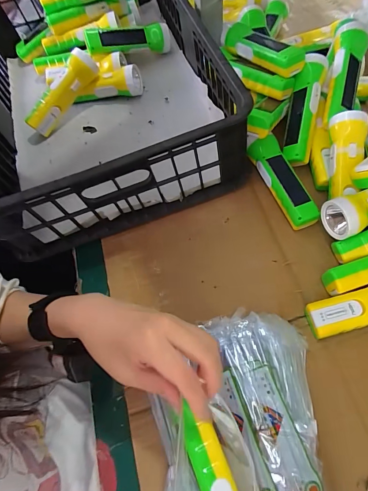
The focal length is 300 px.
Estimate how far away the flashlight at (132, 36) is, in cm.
62.0
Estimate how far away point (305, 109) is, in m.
0.456
